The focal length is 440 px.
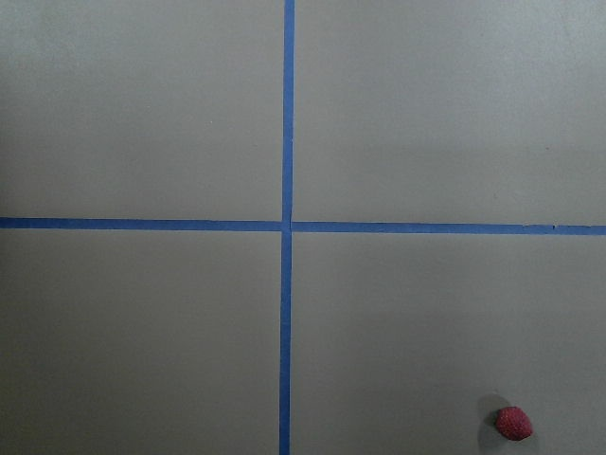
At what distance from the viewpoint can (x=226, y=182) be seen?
425 mm

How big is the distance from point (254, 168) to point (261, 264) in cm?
9.4

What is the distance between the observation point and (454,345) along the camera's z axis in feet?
1.41

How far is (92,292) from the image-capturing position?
1.368 feet

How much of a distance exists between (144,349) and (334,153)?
0.26 meters

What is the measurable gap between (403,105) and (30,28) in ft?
1.21

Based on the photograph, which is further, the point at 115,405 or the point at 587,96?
the point at 587,96

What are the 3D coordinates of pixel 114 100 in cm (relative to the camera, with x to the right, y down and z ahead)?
(-18.2, -12.5, 42.3)

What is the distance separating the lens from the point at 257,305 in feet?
1.39

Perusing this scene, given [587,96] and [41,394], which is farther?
[587,96]

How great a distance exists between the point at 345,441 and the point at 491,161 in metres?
0.31

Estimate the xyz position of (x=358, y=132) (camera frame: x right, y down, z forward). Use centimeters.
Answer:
(5.4, -9.6, 43.1)

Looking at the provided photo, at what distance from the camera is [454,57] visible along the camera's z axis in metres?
0.44

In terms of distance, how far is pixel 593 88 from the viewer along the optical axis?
1.452 ft

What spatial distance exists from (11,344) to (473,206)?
1.514ft

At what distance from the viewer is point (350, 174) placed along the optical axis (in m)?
0.43

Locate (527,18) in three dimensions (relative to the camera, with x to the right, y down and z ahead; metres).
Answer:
(0.226, -0.213, 0.442)

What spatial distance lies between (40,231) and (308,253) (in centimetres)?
25.5

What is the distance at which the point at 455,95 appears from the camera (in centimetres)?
43.6

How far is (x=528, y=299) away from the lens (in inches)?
17.08
